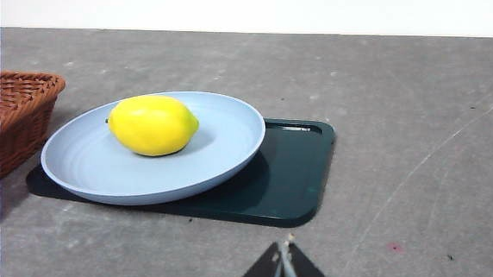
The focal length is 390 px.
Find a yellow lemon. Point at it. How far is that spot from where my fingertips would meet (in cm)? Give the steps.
Where the fingertips would meet: at (285, 270), depth: about 12.3 cm
Yellow lemon: at (152, 126), depth: about 34.2 cm
Forward = object depth - fingertip depth = 34.2 - 12.3 = 21.9 cm
Right of the fingertips: about -11.5 cm
Down from the fingertips: about -7.5 cm
Distance = sqrt(forward^2 + right^2 + down^2) = sqrt(21.9^2 + (-11.5)^2 + (-7.5)^2) = 25.8 cm
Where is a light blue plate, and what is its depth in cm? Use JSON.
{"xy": [234, 140], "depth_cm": 38.6}
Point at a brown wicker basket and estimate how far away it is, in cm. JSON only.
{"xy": [21, 114], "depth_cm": 34.4}
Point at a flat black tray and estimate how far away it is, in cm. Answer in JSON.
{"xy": [289, 179], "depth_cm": 34.3}
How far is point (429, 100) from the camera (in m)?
0.472
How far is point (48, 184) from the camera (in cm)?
35.0
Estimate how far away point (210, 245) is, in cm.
28.9
